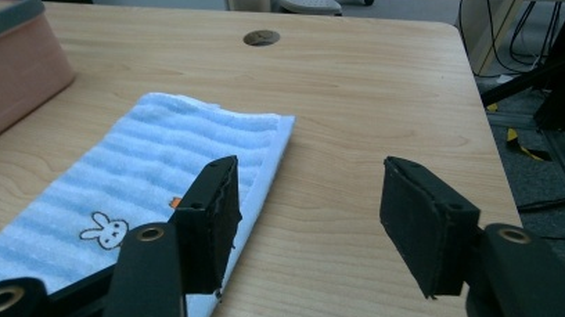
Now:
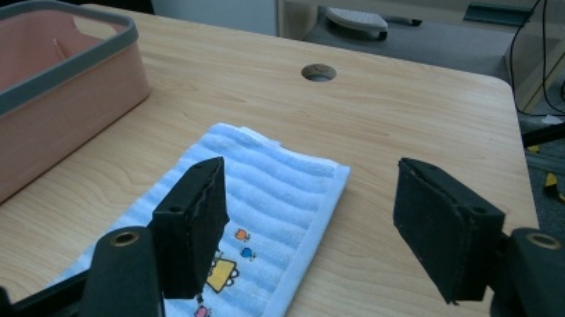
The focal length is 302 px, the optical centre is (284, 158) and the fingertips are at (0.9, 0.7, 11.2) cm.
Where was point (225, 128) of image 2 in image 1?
[155, 96]
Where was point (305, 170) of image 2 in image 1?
[247, 128]
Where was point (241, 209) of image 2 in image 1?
[175, 176]
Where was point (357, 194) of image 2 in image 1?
[308, 146]
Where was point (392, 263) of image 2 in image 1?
[350, 210]
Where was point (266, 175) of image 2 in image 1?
[204, 138]
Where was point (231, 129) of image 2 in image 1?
[163, 96]
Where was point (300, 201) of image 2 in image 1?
[243, 159]
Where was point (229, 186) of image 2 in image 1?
[161, 154]
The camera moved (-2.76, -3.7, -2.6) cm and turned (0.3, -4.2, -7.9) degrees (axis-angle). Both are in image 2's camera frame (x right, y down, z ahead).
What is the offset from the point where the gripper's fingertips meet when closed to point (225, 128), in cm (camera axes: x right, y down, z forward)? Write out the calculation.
Same point in image 1: (155, 96)
Lens distortion: small
With the camera's turn undone = (155, 96) rotated by (-0.3, 4.2, 7.9) degrees = (190, 84)
Parallax in y = 84 − 128 = -44 px
Pixels from centre = 84 − 158 = -74 px
Depth = (focal length × move down − pixels from centre × move ahead) ÷ parallax = (302 × (-3.7) − (-74) × (-2.6)) ÷ (-44) = (-1117.4 − 192.4) ÷ (-44) = -1309.8 ÷ (-44) = 29.8 cm
Right of the camera = (x − centre x) × depth ÷ focal length = (225 − 284) × 29.8 ÷ 302 = -5.8 cm
Down from the camera = (y − centre y) × depth ÷ focal length = (128 − 158) × 29.8 ÷ 302 = -3.0 cm
Offset = (right, down, depth) − fingertips = (-5.8, -3.0, 29.8) − (0.9, 0.7, 11.2) = (-6.7, -3.7, 18.6) cm
Between the fingers? no
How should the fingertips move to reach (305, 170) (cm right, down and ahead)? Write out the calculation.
Same point in image 1: (247, 128)
Lens distortion: small
With the camera's turn undone = (247, 128) rotated by (-0.3, 4.2, 7.9) degrees = (274, 127)
Parallax in y = 127 − 170 = -43 px
Pixels from centre = 127 − 158 = -31 px
Depth = (focal length × move down − pixels from centre × move ahead) ÷ parallax = (302 × (-3.7) − (-31) × (-2.6)) ÷ (-43) = (-1117.4 − 80.6) ÷ (-43) = -1198 ÷ (-43) = 27.9 cm
Right of the camera = (x − centre x) × depth ÷ focal length = (305 − 284) × 27.9 ÷ 302 = 1.9 cm
Down from the camera = (y − centre y) × depth ÷ focal length = (170 − 158) × 27.9 ÷ 302 = 1.1 cm
Offset = (right, down, depth) − fingertips = (1.9, 1.1, 27.9) − (0.9, 0.7, 11.2) = (1.0, 0.4, 16.7) cm
Between the fingers? no
